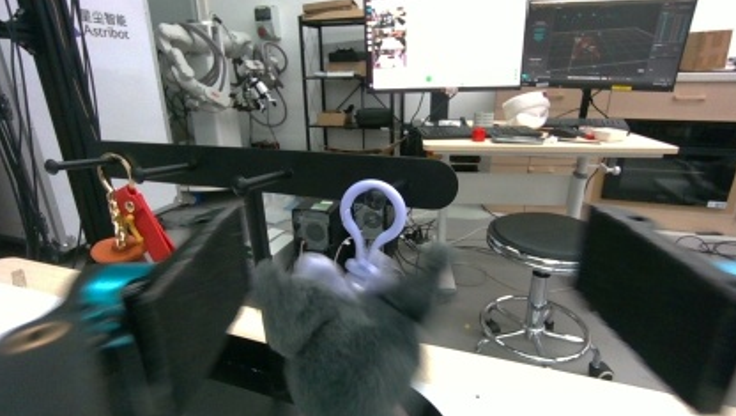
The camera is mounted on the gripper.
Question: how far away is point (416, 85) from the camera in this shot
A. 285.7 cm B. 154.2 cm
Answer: B.

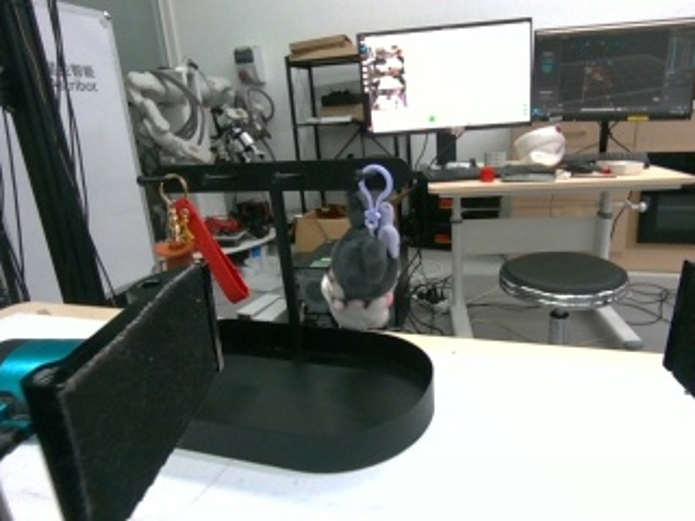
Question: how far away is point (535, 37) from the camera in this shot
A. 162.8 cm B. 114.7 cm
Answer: A.

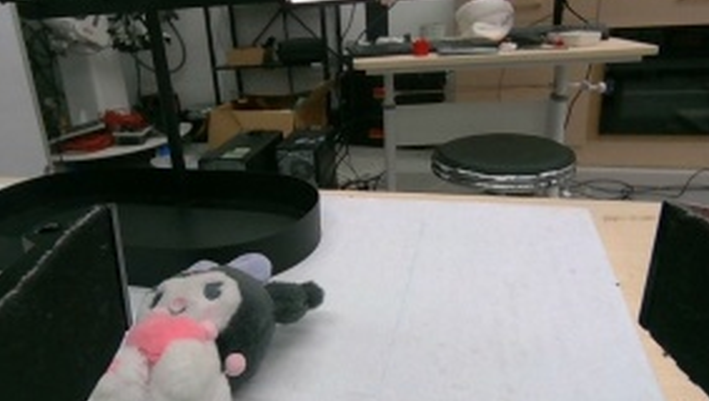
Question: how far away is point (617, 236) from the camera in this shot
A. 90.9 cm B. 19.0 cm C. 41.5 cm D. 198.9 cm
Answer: C.

